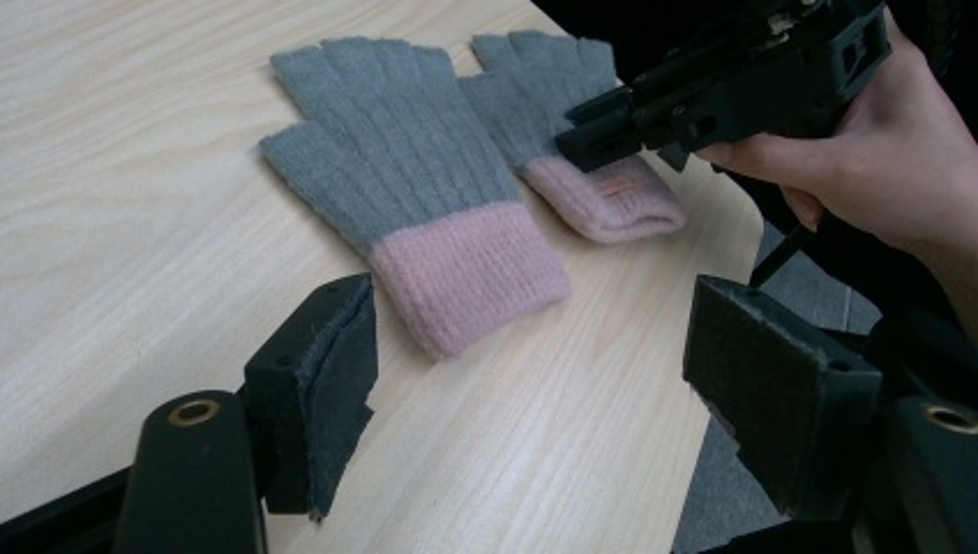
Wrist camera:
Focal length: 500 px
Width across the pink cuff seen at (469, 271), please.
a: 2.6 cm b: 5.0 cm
b: 5.0 cm
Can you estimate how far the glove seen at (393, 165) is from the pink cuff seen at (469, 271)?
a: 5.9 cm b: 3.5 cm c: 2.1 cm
a: 5.9 cm
